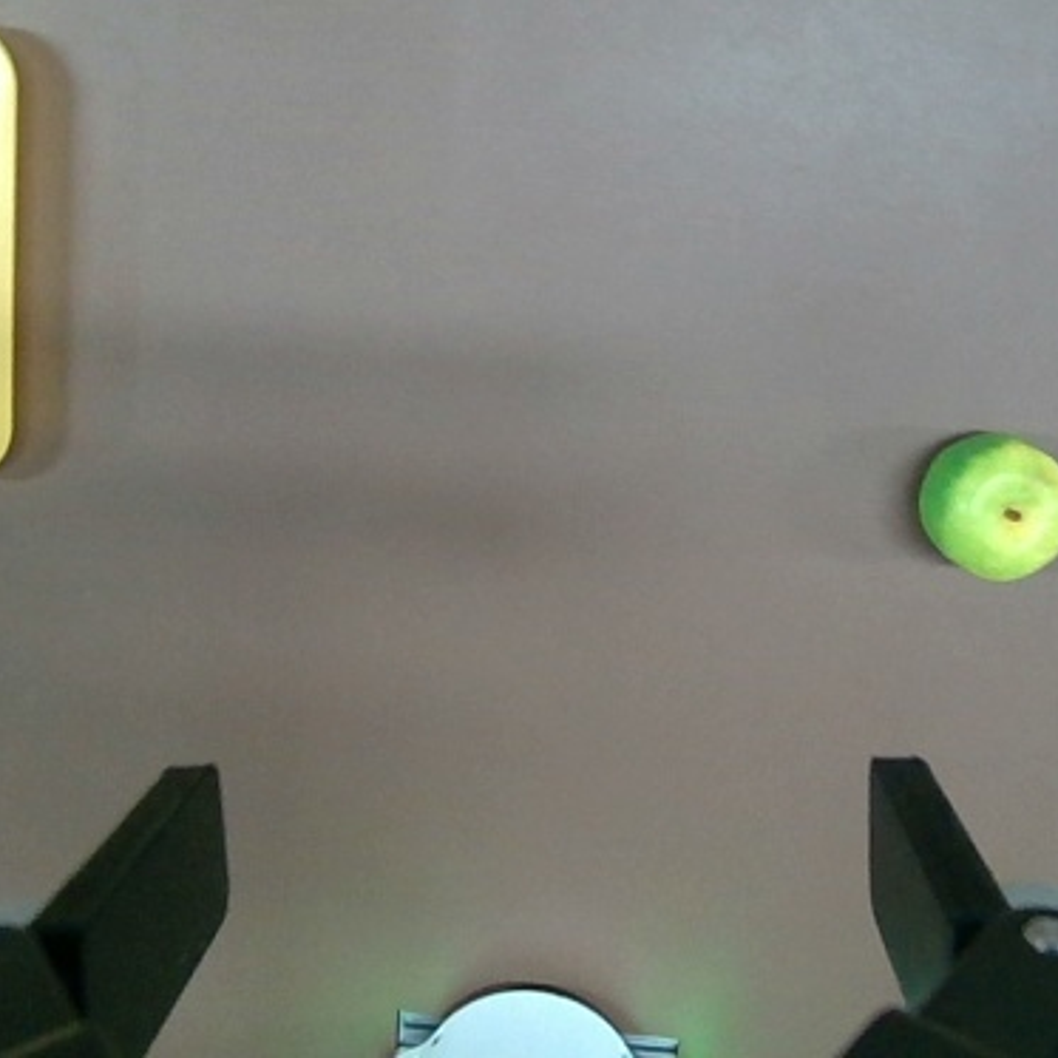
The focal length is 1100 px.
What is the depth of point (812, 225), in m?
0.62
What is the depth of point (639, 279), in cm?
63.1
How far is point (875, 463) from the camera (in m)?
0.65
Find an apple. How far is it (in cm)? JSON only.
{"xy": [994, 503], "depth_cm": 58.4}
